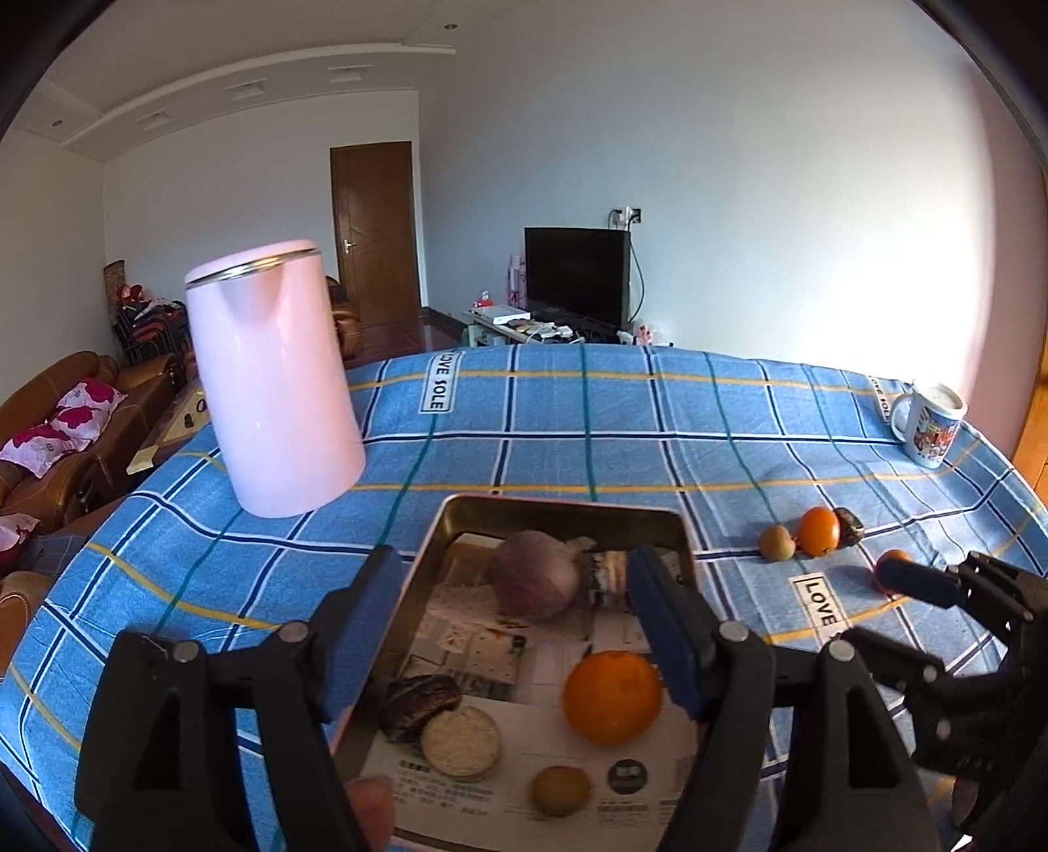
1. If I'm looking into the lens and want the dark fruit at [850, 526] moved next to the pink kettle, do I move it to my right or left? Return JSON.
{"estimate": "right"}
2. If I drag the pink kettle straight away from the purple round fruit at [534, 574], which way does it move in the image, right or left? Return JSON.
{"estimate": "left"}
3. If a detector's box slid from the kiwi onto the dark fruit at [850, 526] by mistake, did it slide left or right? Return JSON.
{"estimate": "right"}
